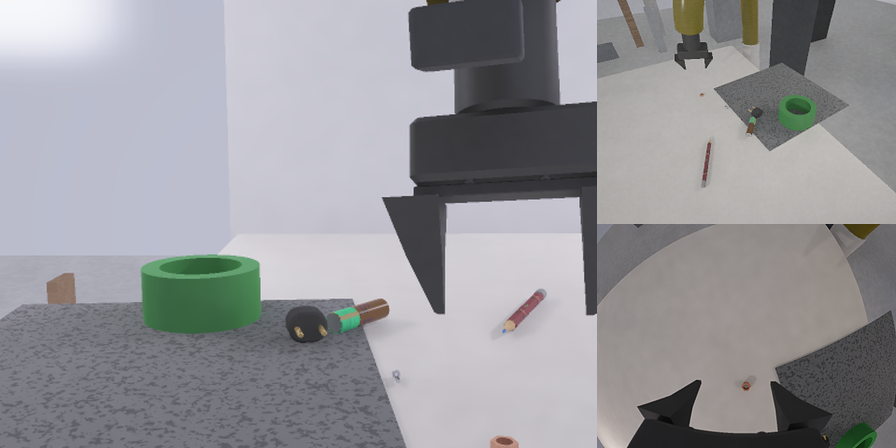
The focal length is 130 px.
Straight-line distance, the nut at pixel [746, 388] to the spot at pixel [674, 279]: 23.9 centimetres.
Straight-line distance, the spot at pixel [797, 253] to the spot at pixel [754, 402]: 27.4 centimetres.
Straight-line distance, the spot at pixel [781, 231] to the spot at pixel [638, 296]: 33.8 centimetres.
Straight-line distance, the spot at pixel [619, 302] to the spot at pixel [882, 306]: 205.2 centimetres.
